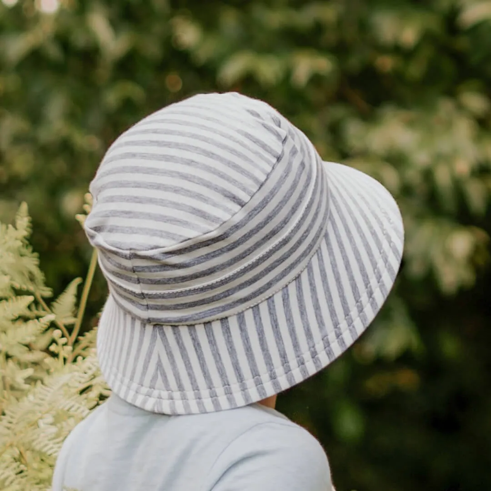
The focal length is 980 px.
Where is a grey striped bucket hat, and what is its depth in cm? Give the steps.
Pixel: (232, 255)
Opposite edges: (139, 404), (306, 137)
Span in the image = √((306 - 139)² + (404 - 137)²) = 315 px
True span ≈ 22.1 cm
Distance = focal length × true span / span in the image = 980 × 22.1 / 315 = 68.8 cm
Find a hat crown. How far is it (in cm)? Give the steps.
Pixel: (207, 209)
Opposite edges: (106, 278), (307, 138)
Span in the image = √((307 - 106)² + (278 - 138)²) = 245 px
True span ≈ 16.9 cm
Distance = focal length × true span / span in the image = 980 × 16.9 / 245 = 67.6 cm
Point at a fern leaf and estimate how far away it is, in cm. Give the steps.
Pixel: (67, 303)
Opposite edges: (61, 323), (75, 278)
Span in the image = √((75 - 61)² + (323 - 278)²) = 47 px
True span ≈ 4.4 cm
Distance = focal length × true span / span in the image = 980 × 4.4 / 47 = 91.7 cm
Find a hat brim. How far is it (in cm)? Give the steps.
Pixel: (269, 324)
Opposite edges: (127, 400), (401, 235)
Span in the image = √((401 - 127)² + (400 - 235)²) = 320 px
True span ≈ 23.0 cm
Distance = focal length × true span / span in the image = 980 × 23.0 / 320 = 70.4 cm
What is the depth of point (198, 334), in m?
0.687
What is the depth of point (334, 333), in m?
0.715
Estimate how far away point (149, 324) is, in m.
0.694
